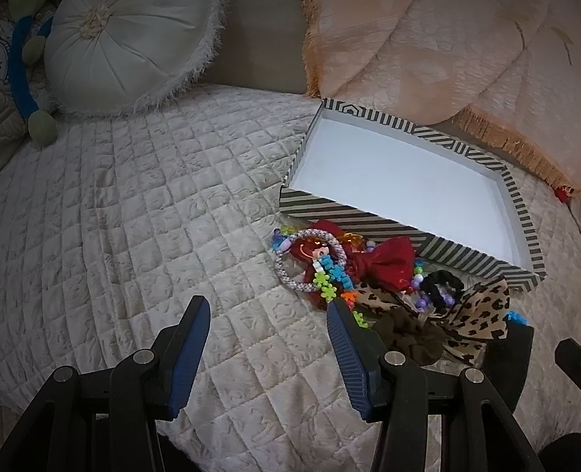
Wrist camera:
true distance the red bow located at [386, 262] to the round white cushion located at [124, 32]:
0.490m
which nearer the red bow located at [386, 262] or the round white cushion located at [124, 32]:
the red bow
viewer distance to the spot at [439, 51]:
0.354m
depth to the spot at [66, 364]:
0.170m
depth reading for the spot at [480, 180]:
0.379m
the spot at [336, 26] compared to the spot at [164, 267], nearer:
the spot at [164, 267]
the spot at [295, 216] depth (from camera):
0.280m
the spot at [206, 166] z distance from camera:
0.330m
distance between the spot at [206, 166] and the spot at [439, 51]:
0.423m
